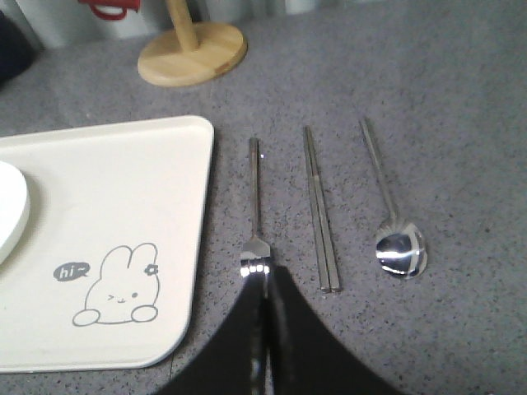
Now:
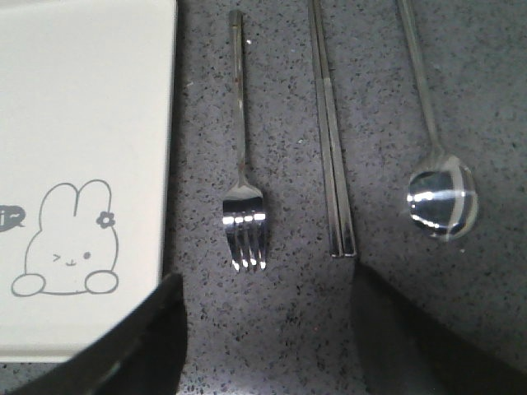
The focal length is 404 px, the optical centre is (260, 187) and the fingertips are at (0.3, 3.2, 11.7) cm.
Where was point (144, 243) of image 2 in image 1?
[179, 285]
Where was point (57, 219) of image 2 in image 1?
[114, 270]
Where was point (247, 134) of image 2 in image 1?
[259, 211]
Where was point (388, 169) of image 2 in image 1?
[362, 232]
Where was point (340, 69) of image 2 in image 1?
[325, 171]
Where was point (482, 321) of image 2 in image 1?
[438, 334]
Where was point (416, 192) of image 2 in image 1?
[381, 246]
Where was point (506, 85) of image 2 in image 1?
[442, 179]
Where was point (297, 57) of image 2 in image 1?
[295, 164]
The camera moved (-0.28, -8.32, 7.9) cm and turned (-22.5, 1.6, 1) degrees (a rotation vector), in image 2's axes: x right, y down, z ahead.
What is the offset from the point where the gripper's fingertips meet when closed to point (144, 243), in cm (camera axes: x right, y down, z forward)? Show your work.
In image 1: (179, 285)
Lens distortion: small
Without the rotation = (179, 285) rotated by (22.5, -1.6, -1) degrees = (169, 126)
Shift in y = 126 − 243 = -117 px
Pixels from centre = 126 − 187 = -61 px
Depth = (focal length × move down − pixels from centre × move ahead) ÷ shift = (404 × (-8.32) − (-61) × 7.9) ÷ (-117) = (-3361.28 − (-481.9)) ÷ (-117) = -2879.38 ÷ (-117) = 24.6 cm
Right of the camera = (x − centre x) × depth ÷ focal length = (144 − 260) × 24.6 ÷ 404 = -7.1 cm
Down from the camera = (y − centre y) × depth ÷ focal length = (243 − 187) × 24.6 ÷ 404 = 3.4 cm
Offset = (right, down, depth) − fingertips = (-7.1, 3.4, 24.6) − (0.3, 3.2, 11.7) = (-7.4, 0.2, 12.9) cm
If I closed now, would that point be between the fingertips? no
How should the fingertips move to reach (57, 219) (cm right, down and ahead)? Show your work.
In image 1: (114, 270)
Lens distortion: small
Without the rotation = (114, 270) rotated by (22.5, -1.6, -1) degrees = (102, 112)
Shift in y = 112 − 219 = -107 px
Pixels from centre = 112 − 187 = -75 px
Depth = (focal length × move down − pixels from centre × move ahead) ÷ shift = (404 × (-8.32) − (-75) × 7.9) ÷ (-107) = (-3361.28 − (-592.5)) ÷ (-107) = -2768.78 ÷ (-107) = 25.9 cm
Right of the camera = (x − centre x) × depth ÷ focal length = (57 − 260) × 25.9 ÷ 404 = -13.0 cm
Down from the camera = (y − centre y) × depth ÷ focal length = (219 − 187) × 25.9 ÷ 404 = 2.1 cm
Offset = (right, down, depth) − fingertips = (-13.0, 2.1, 25.9) − (0.3, 3.2, 11.7) = (-13.3, -1.1, 14.2) cm
If I closed now, would that point be between the fingertips? no
